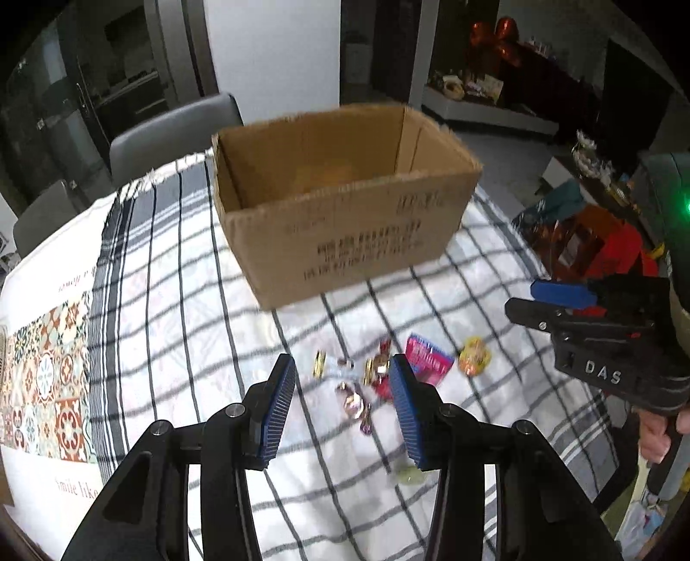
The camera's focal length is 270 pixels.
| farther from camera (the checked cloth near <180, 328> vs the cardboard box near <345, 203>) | the checked cloth |
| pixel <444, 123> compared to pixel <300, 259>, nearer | pixel <300, 259> |
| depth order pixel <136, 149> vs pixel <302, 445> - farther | pixel <136, 149> |
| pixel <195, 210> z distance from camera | 0.381 metres |
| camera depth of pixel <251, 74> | 0.859 metres |
